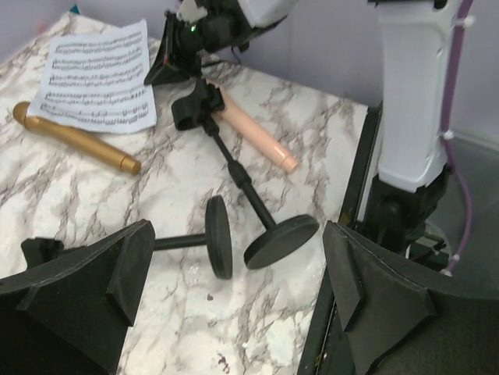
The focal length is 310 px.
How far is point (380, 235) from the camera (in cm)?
41.6
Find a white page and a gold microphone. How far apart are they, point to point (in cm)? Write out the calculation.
White page: at (92, 90), depth ≈ 58.6 cm
Gold microphone: at (76, 138), depth ≈ 49.3 cm
Offset across the image ≈ 11.2 cm
Depth offset = 58.6 - 49.3 = 9.3 cm
Straight-line distance = √(offset across the image² + depth offset²) = √(11.2² + 9.3²) = 14.6 cm
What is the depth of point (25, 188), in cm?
47.8
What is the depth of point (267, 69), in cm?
66.5
